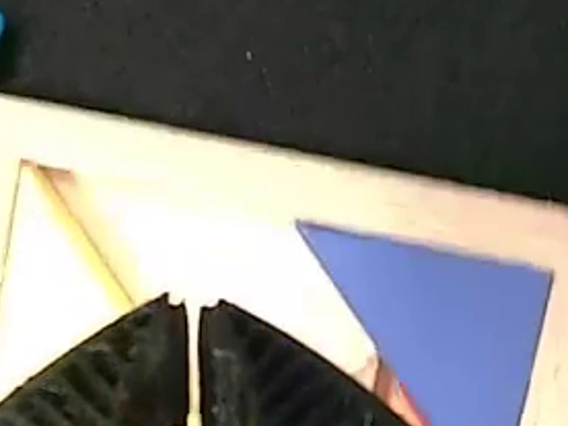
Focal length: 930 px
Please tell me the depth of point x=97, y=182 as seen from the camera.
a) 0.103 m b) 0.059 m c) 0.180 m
c) 0.180 m
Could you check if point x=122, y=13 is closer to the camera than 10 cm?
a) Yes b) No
b) No
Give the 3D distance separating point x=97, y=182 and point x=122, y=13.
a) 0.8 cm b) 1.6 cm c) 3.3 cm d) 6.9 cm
c) 3.3 cm
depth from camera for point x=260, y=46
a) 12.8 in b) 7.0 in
b) 7.0 in
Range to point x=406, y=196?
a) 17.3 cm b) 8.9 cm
a) 17.3 cm
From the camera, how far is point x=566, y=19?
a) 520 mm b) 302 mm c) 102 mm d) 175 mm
d) 175 mm
